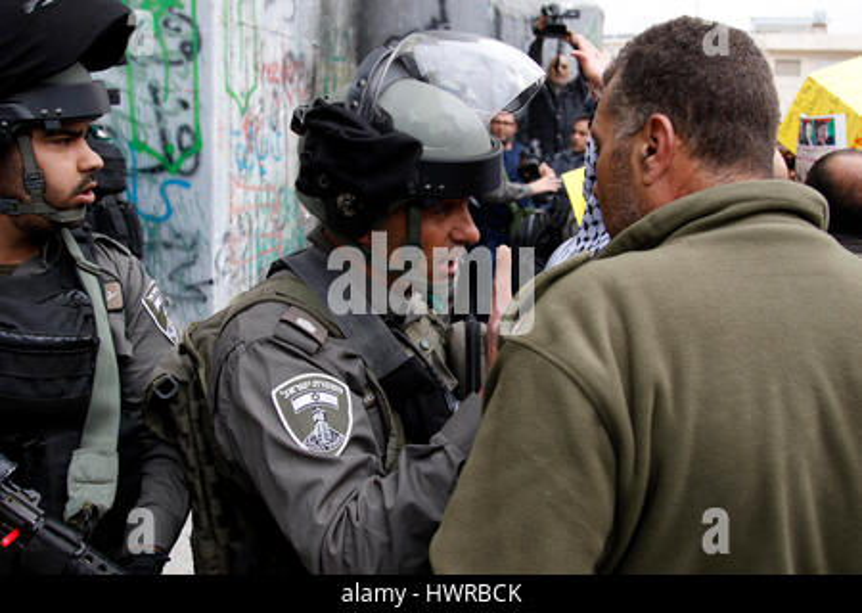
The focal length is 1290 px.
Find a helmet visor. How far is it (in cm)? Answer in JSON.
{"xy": [460, 71], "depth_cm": 183.1}
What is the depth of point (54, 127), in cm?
176.9
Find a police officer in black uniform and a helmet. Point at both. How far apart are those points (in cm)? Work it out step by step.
Police officer in black uniform: at (370, 363), depth ≈ 162.8 cm
Helmet: at (410, 129), depth ≈ 169.6 cm
Offset in the image plane ≈ 30.9 cm
Depth offset = 169.6 - 162.8 = 6.8 cm
Straight-line distance = √(offset in the image plane² + depth offset²) = √(30.9² + 6.8²) = 31.6 cm
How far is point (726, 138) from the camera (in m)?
1.348
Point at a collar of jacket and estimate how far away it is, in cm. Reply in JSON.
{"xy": [721, 211], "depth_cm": 130.8}
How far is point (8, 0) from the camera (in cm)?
176.0
